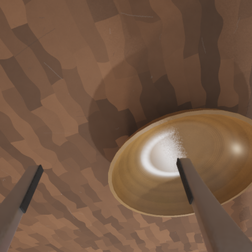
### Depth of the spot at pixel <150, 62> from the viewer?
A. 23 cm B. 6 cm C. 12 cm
C. 12 cm

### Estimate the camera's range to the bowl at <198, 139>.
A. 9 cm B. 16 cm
B. 16 cm

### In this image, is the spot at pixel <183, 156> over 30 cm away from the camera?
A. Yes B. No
B. No

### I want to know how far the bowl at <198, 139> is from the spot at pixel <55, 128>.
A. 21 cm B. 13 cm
B. 13 cm

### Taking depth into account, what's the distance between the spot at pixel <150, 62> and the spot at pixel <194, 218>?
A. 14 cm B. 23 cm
B. 23 cm

